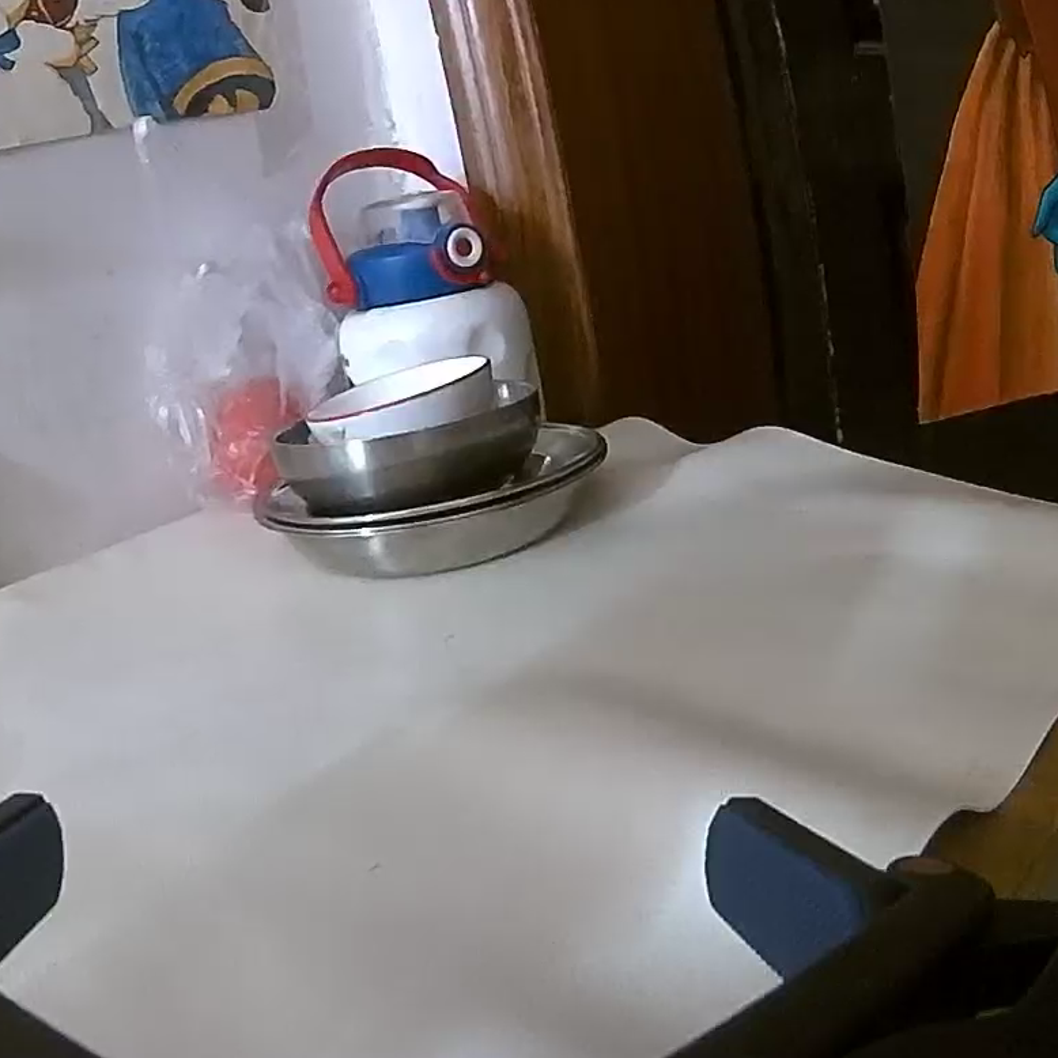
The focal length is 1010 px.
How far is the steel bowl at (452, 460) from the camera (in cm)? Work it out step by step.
Actual size ~ 11.6 cm
Opposite edges: (280, 479), (537, 430)
Size in the image = sqrt((537 - 280)**2 + (479 - 430)**2) = 262 px
Distance from the camera = focal length * actual size / size in the image = 1010 * 11.6 / 262 = 44.7 cm
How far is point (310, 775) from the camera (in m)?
0.291
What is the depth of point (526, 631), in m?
0.353
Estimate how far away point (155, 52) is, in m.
0.551
